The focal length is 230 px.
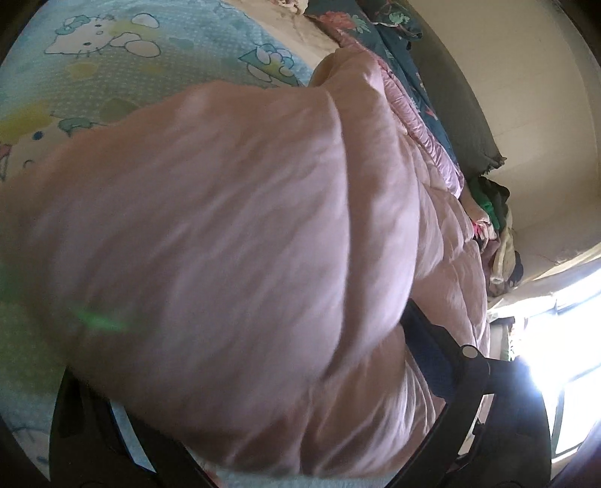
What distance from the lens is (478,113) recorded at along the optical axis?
122.4 cm

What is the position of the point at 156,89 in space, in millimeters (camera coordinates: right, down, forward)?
(-100, -104, 112)

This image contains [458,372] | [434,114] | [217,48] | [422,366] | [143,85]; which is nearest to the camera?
[458,372]

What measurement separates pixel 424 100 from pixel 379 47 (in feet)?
1.206

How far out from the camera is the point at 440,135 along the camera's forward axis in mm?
921

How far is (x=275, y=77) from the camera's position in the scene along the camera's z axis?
0.204 m

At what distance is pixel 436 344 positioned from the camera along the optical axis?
68 mm

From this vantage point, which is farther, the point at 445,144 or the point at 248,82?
the point at 445,144

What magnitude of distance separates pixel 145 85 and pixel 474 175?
212.6 cm

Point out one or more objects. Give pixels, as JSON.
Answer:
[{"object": "bright window", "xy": [564, 338]}, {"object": "puffy pink quilted garment", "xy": [244, 244]}, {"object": "light-blue cartoon-cat blanket", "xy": [113, 56]}]

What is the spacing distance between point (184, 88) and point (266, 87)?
0.092 metres

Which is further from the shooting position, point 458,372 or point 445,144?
point 445,144

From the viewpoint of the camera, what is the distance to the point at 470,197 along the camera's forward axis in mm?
1378

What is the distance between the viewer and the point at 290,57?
9.55 inches

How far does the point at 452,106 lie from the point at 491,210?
825 mm

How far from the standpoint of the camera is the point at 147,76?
108 millimetres

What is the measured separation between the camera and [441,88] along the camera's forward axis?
3.886ft

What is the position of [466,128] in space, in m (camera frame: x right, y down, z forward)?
(1.284, -0.853, 1.301)
